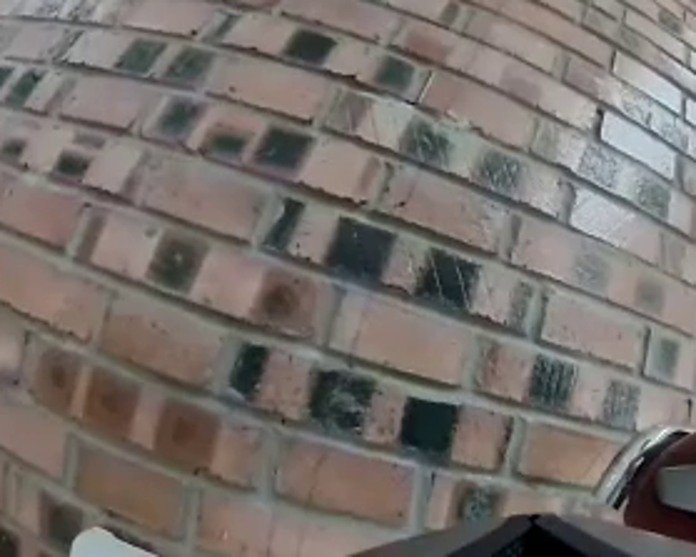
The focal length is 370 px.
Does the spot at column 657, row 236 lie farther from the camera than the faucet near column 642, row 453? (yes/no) yes
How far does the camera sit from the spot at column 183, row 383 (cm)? about 31.3 centimeters
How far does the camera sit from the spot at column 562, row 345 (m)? about 0.293 meters
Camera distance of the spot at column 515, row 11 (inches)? about 15.7 inches
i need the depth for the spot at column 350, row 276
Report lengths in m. about 0.324 meters
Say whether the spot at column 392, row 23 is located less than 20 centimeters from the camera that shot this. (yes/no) no
